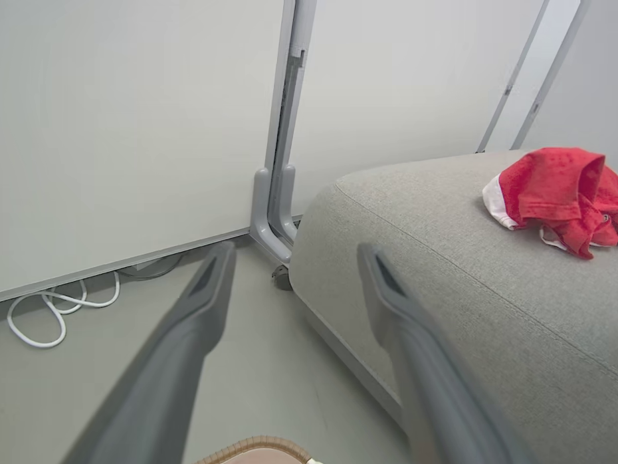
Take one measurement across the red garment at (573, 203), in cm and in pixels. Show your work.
Actual span ~ 13.7 cm
Opposite edges: (561, 148), (585, 258)
Span in the image = sqrt((585 - 561)**2 + (258 - 148)**2) = 113 px
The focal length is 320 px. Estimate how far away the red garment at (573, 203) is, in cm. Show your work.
Depth = focal length * actual span / span in the image = 320 * 13.7 / 113 = 38.8 cm
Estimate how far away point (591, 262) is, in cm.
38.6
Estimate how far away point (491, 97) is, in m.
1.29
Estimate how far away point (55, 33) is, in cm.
43.0
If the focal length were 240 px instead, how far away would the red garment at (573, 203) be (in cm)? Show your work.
Depth = focal length * actual span / span in the image = 240 * 13.7 / 113 = 29.1 cm
